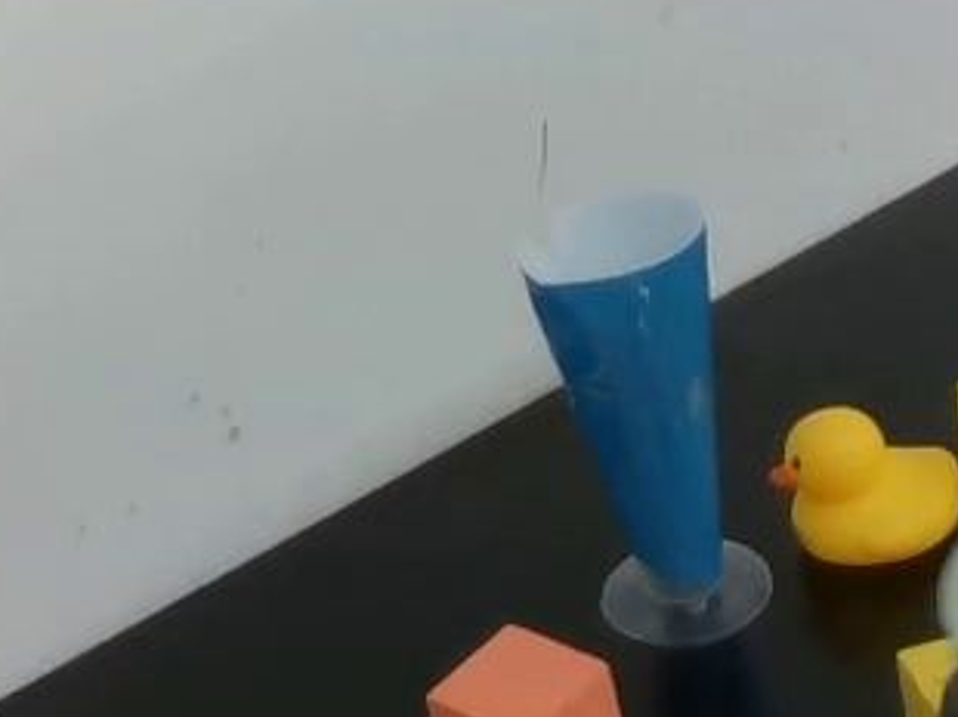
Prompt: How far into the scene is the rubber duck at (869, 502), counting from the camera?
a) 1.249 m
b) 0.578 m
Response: b

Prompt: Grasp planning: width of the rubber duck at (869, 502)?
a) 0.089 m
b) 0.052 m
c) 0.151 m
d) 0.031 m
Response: b

